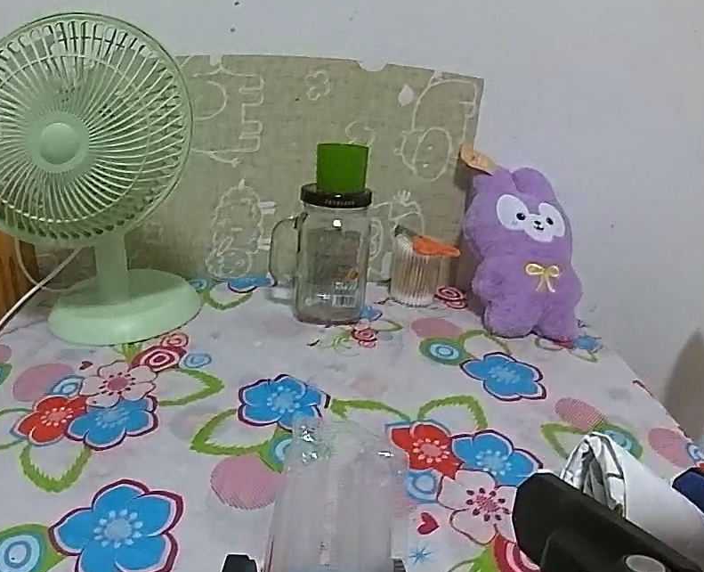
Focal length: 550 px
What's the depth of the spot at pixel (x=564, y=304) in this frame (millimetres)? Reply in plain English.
From the lens, the spot at pixel (x=564, y=304) is about 603 millimetres away.
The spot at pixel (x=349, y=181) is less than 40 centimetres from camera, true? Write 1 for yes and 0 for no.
0
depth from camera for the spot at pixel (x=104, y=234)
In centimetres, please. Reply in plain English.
The spot at pixel (x=104, y=234) is at a depth of 46.8 centimetres.
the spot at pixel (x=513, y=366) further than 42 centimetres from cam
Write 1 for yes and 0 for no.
1
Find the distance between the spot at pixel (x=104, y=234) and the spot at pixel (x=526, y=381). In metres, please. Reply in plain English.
The straight-line distance between the spot at pixel (x=104, y=234) and the spot at pixel (x=526, y=381) is 0.420 metres.
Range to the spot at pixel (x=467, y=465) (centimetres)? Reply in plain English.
Relative to the camera, the spot at pixel (x=467, y=465) sits at a depth of 37.9 centimetres.
